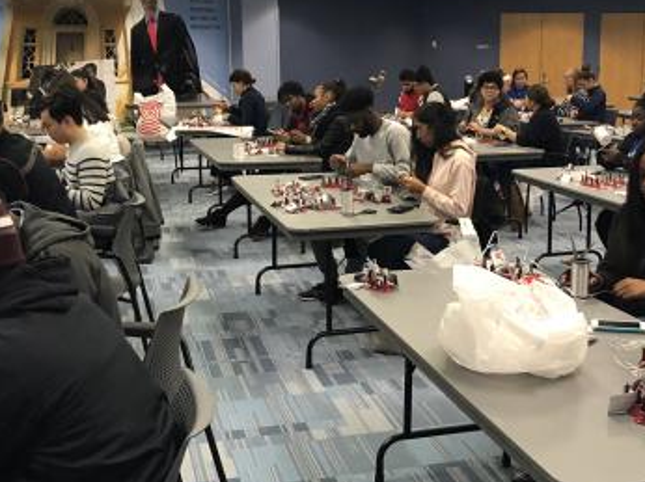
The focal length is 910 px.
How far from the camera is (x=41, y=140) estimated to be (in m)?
8.30

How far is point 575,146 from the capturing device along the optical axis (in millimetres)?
9058

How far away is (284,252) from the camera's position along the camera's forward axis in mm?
7225

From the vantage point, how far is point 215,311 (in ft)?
18.9

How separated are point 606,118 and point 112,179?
7573 millimetres

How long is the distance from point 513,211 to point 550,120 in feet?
2.82

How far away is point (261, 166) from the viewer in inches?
279

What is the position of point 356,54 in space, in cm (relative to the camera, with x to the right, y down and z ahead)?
(59, -318, 1544)

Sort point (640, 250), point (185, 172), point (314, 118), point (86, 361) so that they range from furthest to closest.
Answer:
point (185, 172)
point (314, 118)
point (640, 250)
point (86, 361)

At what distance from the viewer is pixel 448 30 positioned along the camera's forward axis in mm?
15892

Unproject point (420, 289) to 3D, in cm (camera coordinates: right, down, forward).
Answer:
(36, 18, 336)

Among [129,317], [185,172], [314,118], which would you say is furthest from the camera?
[185,172]

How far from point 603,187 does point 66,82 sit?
349 cm

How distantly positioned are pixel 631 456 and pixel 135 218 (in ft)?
10.5

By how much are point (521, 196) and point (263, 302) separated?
118 inches

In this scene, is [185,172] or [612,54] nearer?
[185,172]

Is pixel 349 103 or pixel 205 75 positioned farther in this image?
pixel 205 75

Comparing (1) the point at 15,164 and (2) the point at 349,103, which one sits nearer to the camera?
(1) the point at 15,164

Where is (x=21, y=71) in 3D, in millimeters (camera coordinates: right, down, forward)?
(-3958, -2253, 12424)

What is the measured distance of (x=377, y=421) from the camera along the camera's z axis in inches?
161

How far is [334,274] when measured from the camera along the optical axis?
16.6 feet

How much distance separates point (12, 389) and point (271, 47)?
40.8 feet

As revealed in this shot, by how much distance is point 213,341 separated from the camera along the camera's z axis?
17.1 ft
